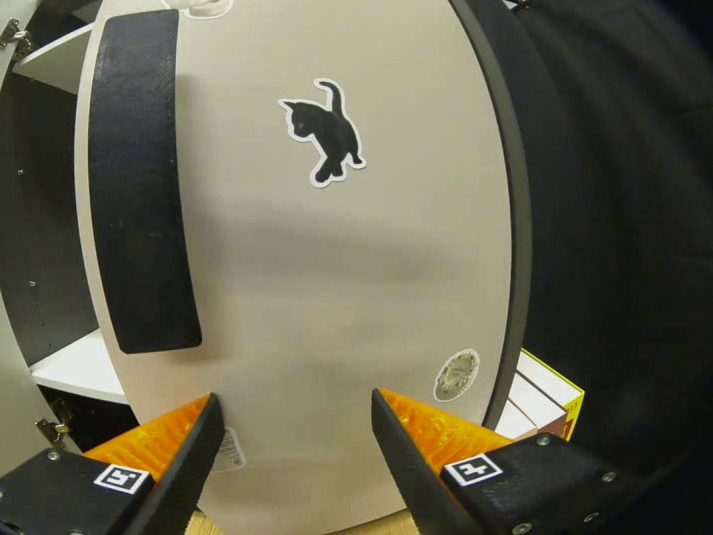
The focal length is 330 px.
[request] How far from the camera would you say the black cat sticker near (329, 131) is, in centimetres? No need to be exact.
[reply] 13 cm.
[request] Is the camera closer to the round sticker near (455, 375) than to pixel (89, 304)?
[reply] Yes.
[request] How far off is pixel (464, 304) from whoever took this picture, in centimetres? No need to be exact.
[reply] 17 cm.
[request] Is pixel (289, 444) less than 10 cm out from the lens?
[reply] No.
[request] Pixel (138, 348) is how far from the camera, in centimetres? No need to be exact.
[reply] 10 cm.
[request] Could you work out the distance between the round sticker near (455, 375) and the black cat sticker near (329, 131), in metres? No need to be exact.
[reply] 0.17 m.
